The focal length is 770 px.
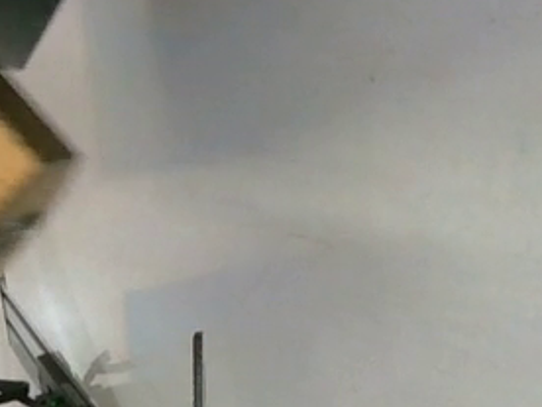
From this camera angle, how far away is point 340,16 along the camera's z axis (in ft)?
0.51

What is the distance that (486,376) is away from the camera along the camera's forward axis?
0.14 meters

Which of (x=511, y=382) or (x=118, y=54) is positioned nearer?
(x=511, y=382)

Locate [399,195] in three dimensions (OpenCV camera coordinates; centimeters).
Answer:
(2.4, -0.1, 15.0)

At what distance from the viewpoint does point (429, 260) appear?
0.15m

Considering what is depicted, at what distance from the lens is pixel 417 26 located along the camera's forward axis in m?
0.14

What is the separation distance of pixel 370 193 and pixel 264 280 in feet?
0.20

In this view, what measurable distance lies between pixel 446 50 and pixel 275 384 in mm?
117

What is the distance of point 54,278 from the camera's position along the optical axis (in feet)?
1.61

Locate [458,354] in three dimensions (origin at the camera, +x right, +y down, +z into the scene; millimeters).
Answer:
(34, 28, 143)

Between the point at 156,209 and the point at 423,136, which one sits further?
the point at 156,209

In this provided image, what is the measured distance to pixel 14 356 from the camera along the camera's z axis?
77.4 centimetres

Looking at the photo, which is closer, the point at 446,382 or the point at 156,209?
the point at 446,382

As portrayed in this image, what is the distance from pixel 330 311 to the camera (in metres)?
0.18

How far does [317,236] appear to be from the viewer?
18.1 cm

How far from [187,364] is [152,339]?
39 mm

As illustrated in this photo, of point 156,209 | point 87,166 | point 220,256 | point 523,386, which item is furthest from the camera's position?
point 87,166

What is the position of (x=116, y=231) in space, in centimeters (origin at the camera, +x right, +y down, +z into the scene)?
(-6.8, 1.2, 33.3)

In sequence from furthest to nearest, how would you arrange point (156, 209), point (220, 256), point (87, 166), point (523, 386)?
point (87, 166) → point (156, 209) → point (220, 256) → point (523, 386)

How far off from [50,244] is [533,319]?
0.40 m

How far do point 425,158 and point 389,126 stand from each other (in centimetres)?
1.1

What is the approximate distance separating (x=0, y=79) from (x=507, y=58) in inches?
2.92

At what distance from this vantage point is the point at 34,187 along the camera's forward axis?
0.302 ft
